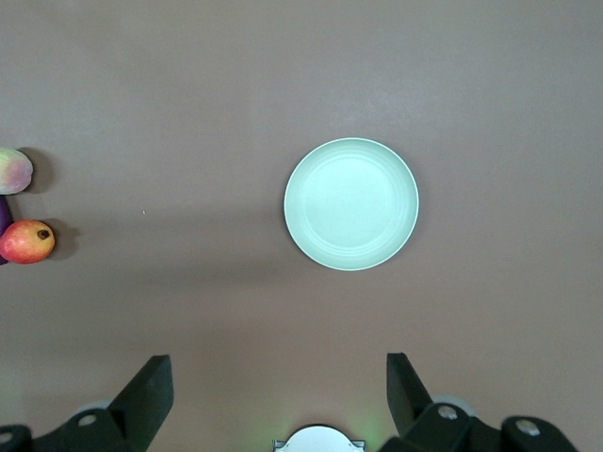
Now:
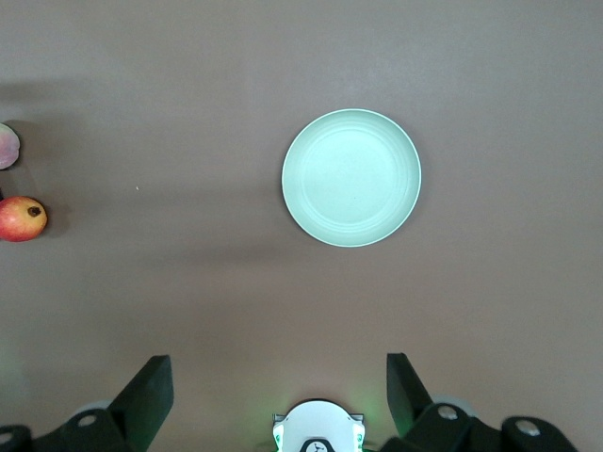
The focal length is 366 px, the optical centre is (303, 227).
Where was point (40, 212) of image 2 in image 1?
[49, 235]
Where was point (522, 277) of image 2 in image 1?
[520, 301]
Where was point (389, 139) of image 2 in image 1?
[387, 167]
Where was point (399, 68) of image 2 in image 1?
[396, 99]
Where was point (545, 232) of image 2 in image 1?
[541, 256]
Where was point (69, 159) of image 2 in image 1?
[79, 184]
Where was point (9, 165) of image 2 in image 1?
[22, 189]
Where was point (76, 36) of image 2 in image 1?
[91, 69]
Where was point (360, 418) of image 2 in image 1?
[361, 445]
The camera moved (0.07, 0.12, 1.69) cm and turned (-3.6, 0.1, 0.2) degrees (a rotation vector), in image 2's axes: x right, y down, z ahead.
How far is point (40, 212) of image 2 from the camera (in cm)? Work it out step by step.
In image 1: (49, 235)
Lens distortion: small
With the camera's turn undone = (49, 235) rotated by (3.6, -0.1, -0.2) degrees = (48, 213)
Disparity in x = 48 - 40 = 8 px, too small to triangulate
Depth by eye ~ 61.8 cm
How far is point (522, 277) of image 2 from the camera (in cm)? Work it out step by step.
In image 1: (520, 301)
Lens distortion: small
With the camera's turn undone = (520, 301) rotated by (3.6, -0.1, -0.2) degrees = (517, 277)
Disparity in x = 517 - 522 = -5 px, too small to triangulate
Depth by eye ~ 64.5 cm
